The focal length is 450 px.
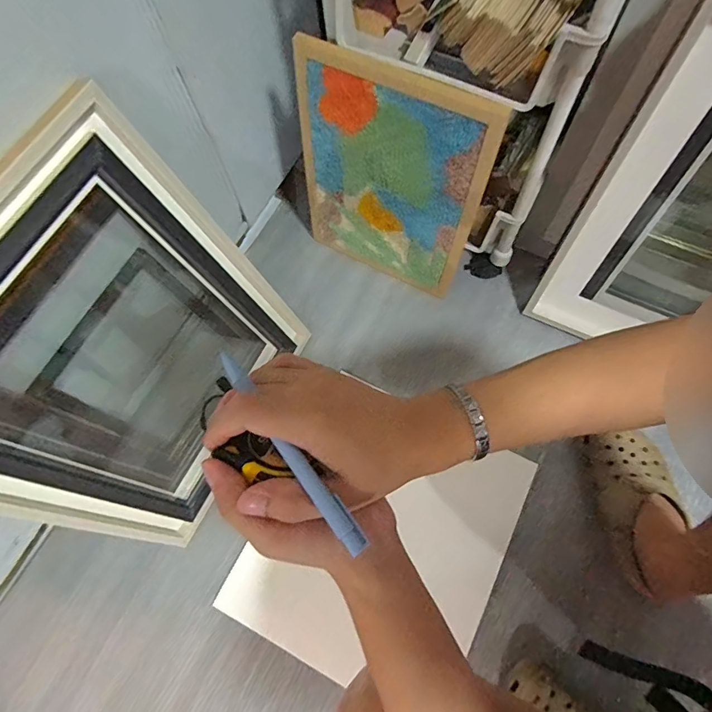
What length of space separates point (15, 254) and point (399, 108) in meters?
0.452

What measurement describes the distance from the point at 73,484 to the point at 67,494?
12mm

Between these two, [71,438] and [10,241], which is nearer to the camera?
[10,241]

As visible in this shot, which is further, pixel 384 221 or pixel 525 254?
pixel 525 254

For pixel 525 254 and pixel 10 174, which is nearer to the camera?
pixel 10 174

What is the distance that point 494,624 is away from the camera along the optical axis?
64.0 centimetres

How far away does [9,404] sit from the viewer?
0.483 m

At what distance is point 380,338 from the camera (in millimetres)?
806

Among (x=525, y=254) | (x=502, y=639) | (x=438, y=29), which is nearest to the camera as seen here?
(x=438, y=29)

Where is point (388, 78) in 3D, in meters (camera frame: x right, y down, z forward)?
(0.037, -0.322, 0.521)

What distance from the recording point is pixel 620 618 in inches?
24.58

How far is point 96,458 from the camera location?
0.573m

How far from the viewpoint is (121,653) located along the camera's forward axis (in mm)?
633

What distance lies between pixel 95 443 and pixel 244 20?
23.49 inches

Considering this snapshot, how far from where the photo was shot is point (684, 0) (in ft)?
1.636

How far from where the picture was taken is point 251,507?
252 mm

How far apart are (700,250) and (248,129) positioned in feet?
2.590

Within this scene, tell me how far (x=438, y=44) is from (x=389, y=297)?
381 millimetres

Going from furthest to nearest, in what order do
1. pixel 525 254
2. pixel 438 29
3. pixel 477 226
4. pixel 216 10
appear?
pixel 525 254, pixel 477 226, pixel 216 10, pixel 438 29

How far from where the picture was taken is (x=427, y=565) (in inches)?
26.33

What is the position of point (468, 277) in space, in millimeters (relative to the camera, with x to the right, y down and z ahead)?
(209, -145, 829)

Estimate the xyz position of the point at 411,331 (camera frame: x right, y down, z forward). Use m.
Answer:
(0.099, -0.044, 0.797)

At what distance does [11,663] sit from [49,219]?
63.7 centimetres
